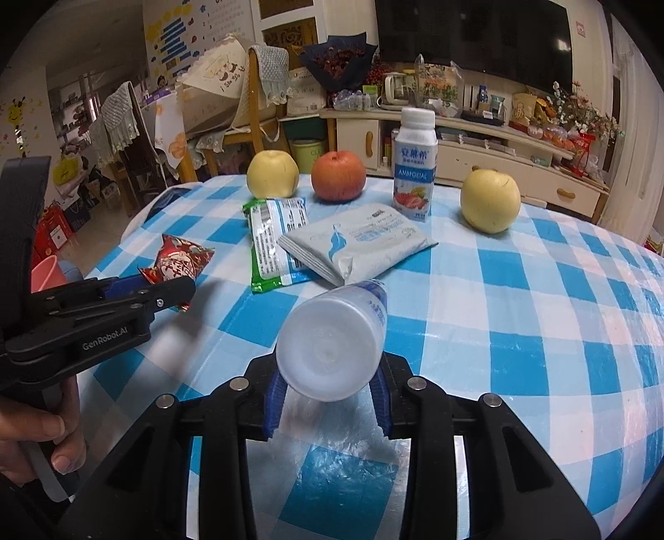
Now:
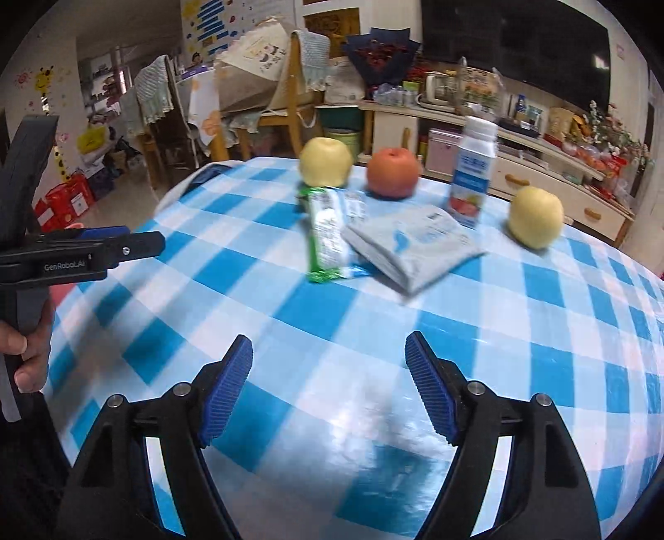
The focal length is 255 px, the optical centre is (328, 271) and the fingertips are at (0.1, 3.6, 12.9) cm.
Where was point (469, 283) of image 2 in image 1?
[415, 276]
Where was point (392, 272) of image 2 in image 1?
[328, 274]
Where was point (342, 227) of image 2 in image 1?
[280, 236]
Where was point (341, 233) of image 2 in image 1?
[278, 242]
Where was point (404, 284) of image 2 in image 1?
[339, 284]
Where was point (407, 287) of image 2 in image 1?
[343, 287]
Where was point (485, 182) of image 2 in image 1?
[428, 172]
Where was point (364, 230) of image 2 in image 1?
[299, 236]
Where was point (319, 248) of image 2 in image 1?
[260, 259]
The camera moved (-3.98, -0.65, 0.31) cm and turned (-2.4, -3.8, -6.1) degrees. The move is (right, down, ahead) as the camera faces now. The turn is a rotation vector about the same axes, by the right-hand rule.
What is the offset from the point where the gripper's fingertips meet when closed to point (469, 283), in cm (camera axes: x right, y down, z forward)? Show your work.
Same point in image 1: (415, 276)
Lens distortion: too large to triangulate
Depth ≈ 22.0 cm
Right of the camera ≈ 13.7 cm
Down from the camera ≈ 1.2 cm
Offset = (right, down, depth) − fingertips = (13.7, 1.2, 22.0) − (0.1, 3.6, 12.9) = (13.6, -2.4, 9.1) cm
Between the fingers? no
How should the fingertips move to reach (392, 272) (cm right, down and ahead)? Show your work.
Same point in image 1: (328, 274)
Lens distortion: small
Without the rotation = (328, 274) rotated by (2.4, 3.8, 6.1) degrees = (345, 264)
Parallax in x = 345 − 392 = -47 px
Pixels from centre = 345 − 328 = 17 px
Depth = (focal length × move right − pixels from centre × move ahead) / parallax = (255 × (-3.98) − 17 × 0.31) / (-47) = (-1014.9 − 5.27) / (-47) = -1020.17 / (-47) = 21.7 cm
Right of the camera ≈ 5.6 cm
Down from the camera ≈ 0.1 cm
Offset = (right, down, depth) − fingertips = (5.6, 0.1, 21.7) − (0.1, 3.6, 12.9) = (5.5, -3.5, 8.8) cm
Between the fingers? no
